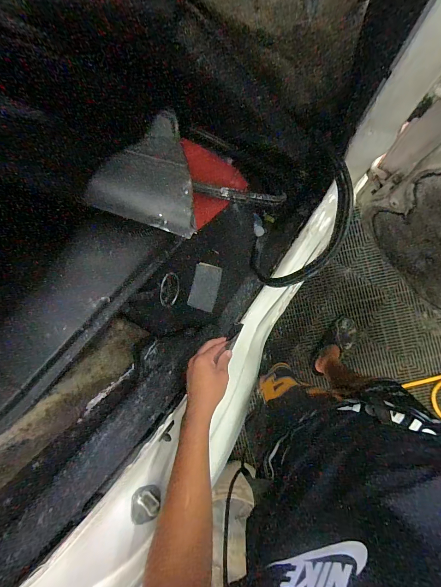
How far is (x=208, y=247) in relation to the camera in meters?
0.783

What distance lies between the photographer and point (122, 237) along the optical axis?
2.013ft

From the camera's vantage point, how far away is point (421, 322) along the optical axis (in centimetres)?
124.0

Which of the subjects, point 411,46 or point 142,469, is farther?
point 142,469

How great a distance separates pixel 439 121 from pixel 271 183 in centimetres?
43.9

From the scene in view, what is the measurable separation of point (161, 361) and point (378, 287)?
1.018 m

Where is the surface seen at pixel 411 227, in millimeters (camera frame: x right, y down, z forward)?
(429, -148, 670)

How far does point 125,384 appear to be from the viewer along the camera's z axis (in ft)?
1.872

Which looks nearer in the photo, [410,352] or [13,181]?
[13,181]

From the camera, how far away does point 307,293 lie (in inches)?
50.37

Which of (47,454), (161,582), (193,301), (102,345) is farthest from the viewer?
(193,301)

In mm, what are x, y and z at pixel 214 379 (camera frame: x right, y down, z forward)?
(-10, 146, 506)

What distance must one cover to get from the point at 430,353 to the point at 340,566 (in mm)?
1277

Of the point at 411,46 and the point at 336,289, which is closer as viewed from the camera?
the point at 411,46

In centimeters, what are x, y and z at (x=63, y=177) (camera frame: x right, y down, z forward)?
(-27.3, -20.3, 52.2)

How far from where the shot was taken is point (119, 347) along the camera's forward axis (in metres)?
0.664

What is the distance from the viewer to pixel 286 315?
1.276 m

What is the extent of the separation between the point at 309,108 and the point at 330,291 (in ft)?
2.398

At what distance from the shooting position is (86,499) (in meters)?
0.412

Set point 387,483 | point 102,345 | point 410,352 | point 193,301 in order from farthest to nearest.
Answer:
point 410,352
point 193,301
point 102,345
point 387,483

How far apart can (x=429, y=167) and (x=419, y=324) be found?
92.8 centimetres

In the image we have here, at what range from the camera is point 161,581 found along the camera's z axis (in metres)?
0.354

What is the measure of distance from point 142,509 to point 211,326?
0.407 metres
